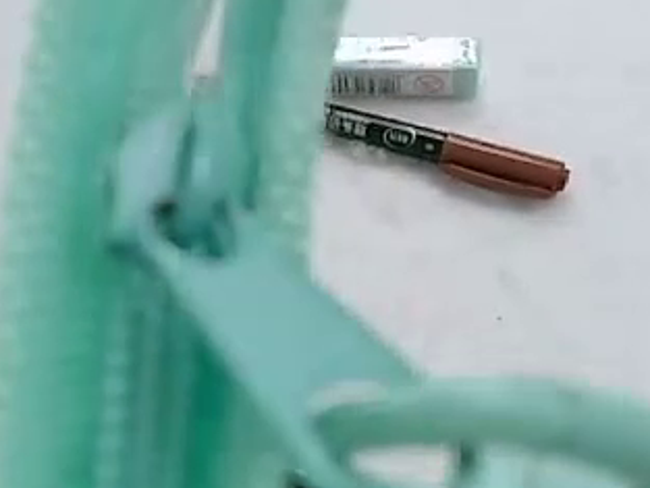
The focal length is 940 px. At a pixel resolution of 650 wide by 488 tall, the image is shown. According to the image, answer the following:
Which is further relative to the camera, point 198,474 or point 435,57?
point 435,57

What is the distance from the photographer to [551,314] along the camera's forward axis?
287mm

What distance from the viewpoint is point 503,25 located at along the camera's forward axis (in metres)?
0.357

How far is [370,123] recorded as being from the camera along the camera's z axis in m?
0.326

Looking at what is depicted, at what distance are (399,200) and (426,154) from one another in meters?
0.019

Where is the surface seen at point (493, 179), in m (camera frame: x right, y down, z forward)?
(0.055, -0.021, 0.313)

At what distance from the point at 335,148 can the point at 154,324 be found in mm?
211

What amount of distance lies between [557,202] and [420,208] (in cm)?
4.4

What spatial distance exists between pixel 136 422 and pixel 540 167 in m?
0.211

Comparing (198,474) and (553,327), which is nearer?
(198,474)

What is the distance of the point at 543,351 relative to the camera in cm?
28.0

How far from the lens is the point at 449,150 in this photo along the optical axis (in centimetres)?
31.6

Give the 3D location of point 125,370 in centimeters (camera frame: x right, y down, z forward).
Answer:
(-2.7, 1.7, 12.4)

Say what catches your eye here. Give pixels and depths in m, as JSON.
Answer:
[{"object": "pouch", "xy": [82, 410], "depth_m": 0.123}]

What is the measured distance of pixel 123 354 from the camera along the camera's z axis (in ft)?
0.408

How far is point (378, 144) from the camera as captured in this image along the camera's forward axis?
1.064ft

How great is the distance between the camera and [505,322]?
0.286 meters

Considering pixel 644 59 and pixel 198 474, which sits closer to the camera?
pixel 198 474
